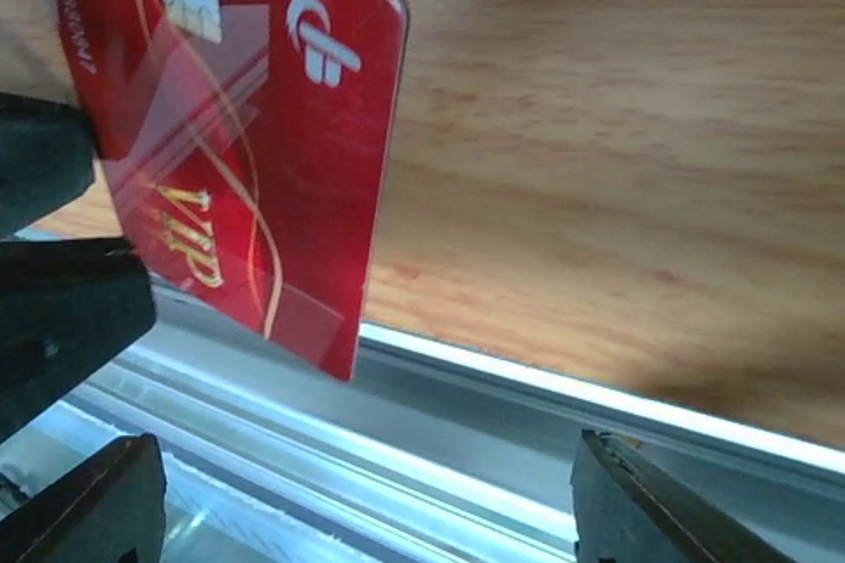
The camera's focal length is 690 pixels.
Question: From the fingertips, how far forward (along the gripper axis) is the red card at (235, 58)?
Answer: 13 mm

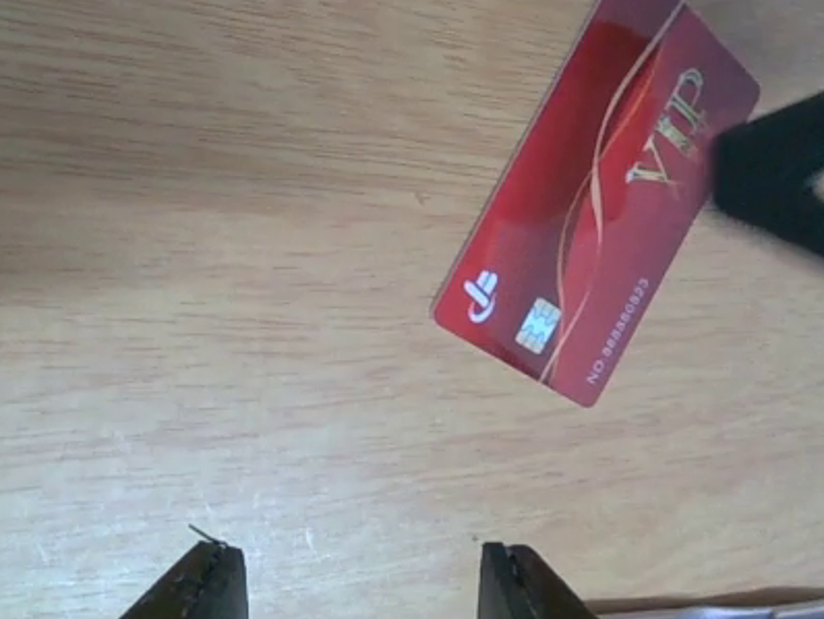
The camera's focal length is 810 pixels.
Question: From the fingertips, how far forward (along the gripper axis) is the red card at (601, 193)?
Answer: 97 mm

